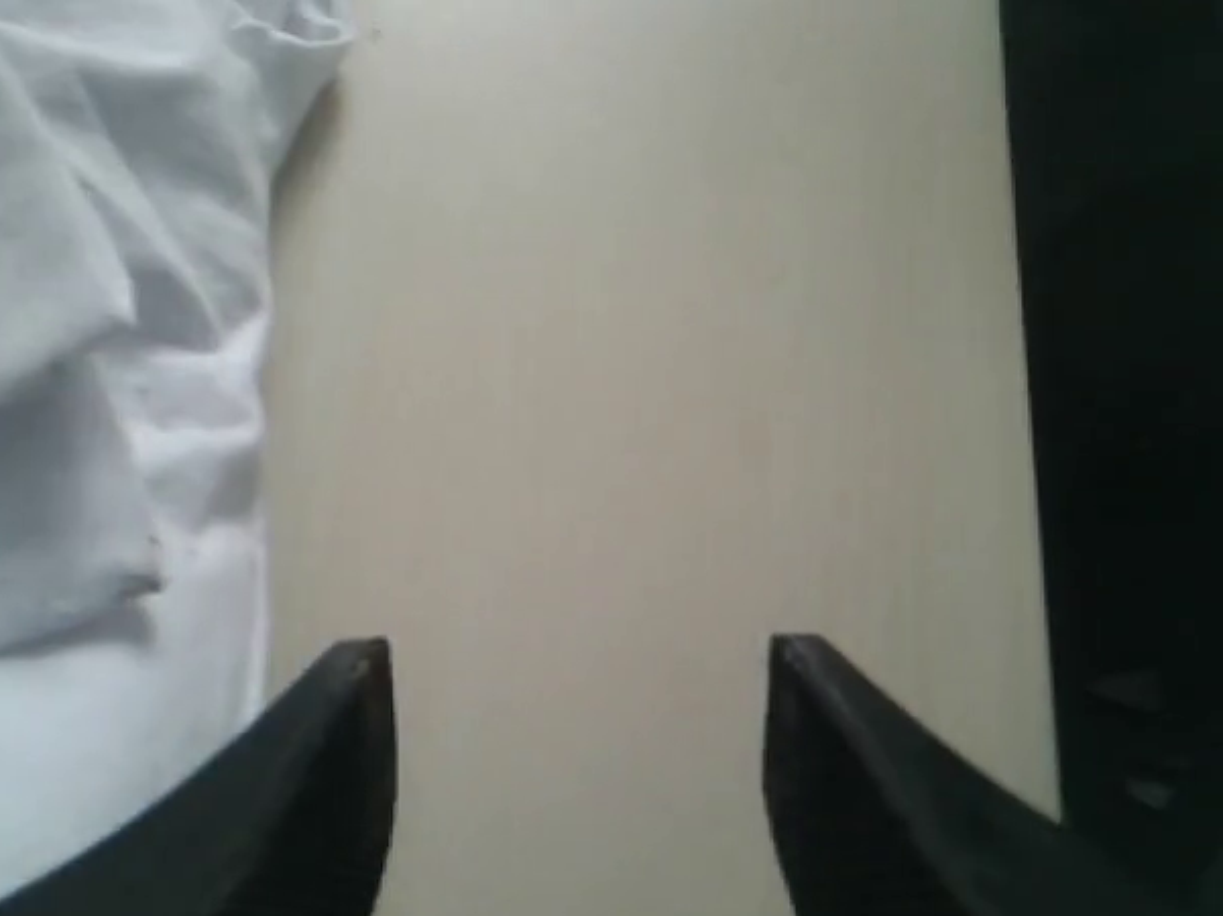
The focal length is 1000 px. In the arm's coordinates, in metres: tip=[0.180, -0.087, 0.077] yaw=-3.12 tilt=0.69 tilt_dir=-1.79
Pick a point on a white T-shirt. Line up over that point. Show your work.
White T-shirt: pixel (70, 408)
Spot straight below the gripper: (488, 734)
Offset right in the image ≈ -0.076 m
Offset up in the image ≈ 0.049 m
Image right, in the arm's axes = (cos(yaw), sin(yaw)) = (cos(-3.12), sin(-3.12)) = (-1.000, -0.022)
Image up, in the arm's axes = (-sin(yaw), cos(yaw)) = (0.022, -1.000)
Move = offset right * image right + offset up * image up = -0.076 * (-1.000, -0.022) + 0.049 * (0.022, -1.000) = (0.077, -0.047) m
New position = tip + move = (0.180, -0.087) + (0.077, -0.047) = (0.257, -0.134) m
Length of the move = sqrt(0.077^2 + (-0.047)^2) = 0.090 m
Lined up already (within 0.02 m)? 0.090 >= 0.02, so no
